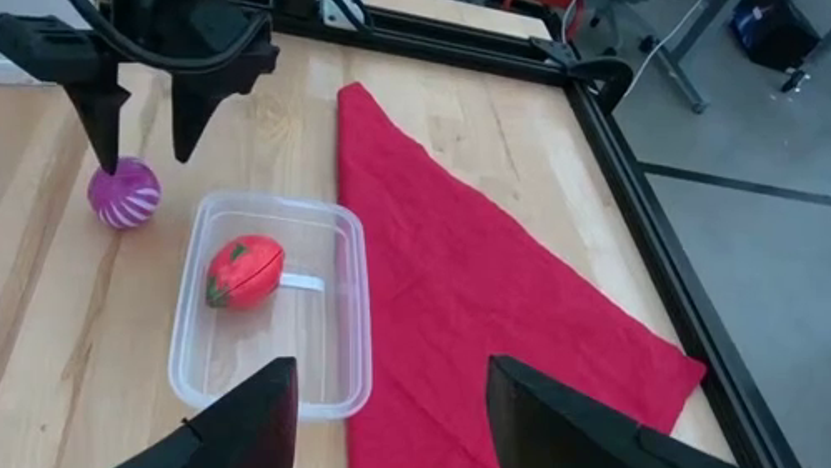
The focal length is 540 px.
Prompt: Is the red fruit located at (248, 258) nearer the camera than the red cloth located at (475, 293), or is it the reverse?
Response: the red fruit

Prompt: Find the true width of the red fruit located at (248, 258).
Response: 0.049 meters

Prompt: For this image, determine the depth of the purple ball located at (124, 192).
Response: 0.395 meters

